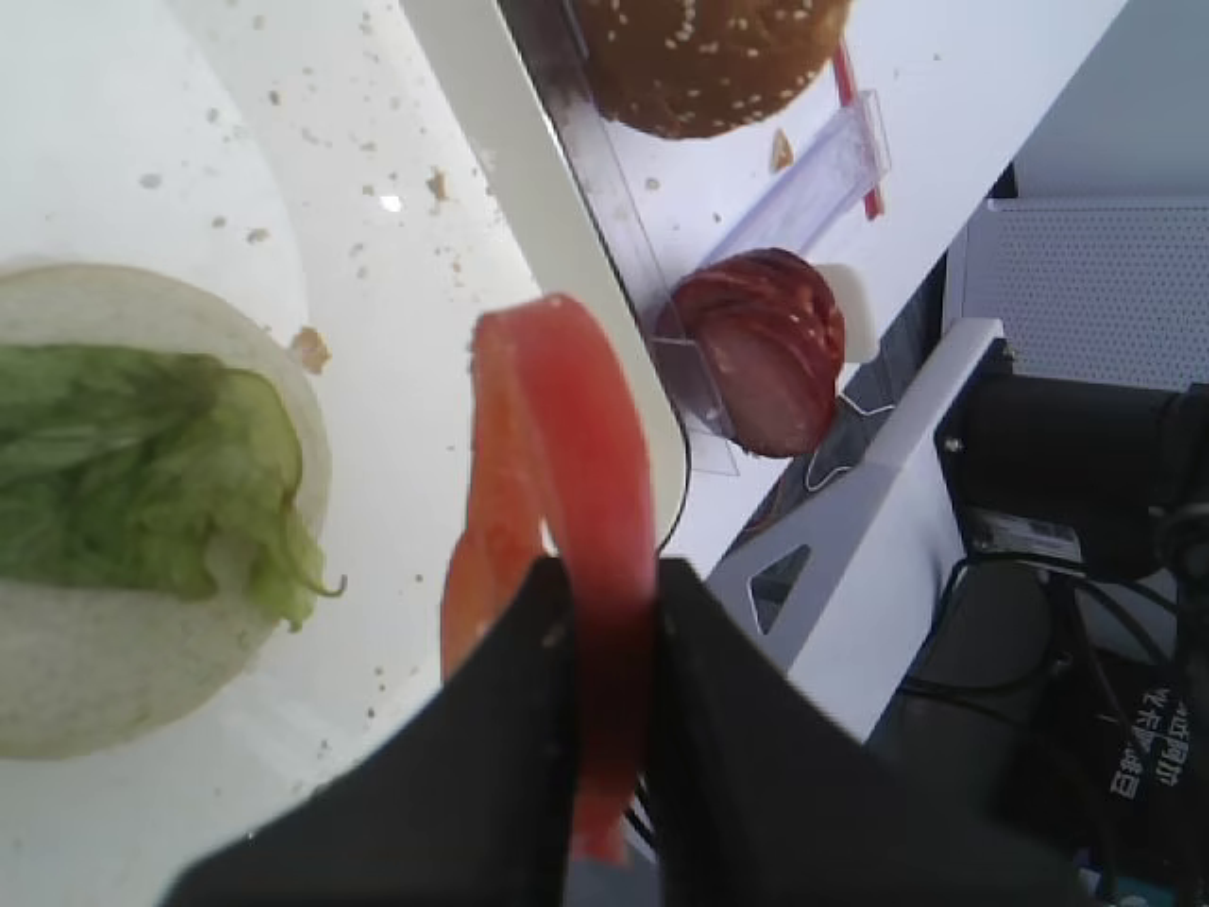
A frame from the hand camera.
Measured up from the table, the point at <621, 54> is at 3.2 cm.
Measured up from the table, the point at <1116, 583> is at 9.2 cm.
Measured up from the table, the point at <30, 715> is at 0.0 cm.
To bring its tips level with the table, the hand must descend 11.4 cm.
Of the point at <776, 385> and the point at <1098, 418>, the point at <776, 385> is lower.
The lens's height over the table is 18.8 cm.
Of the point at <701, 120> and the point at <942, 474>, the point at <701, 120> is higher.
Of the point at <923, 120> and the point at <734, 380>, the point at <923, 120> is lower.
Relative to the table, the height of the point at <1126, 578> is 9.7 cm.
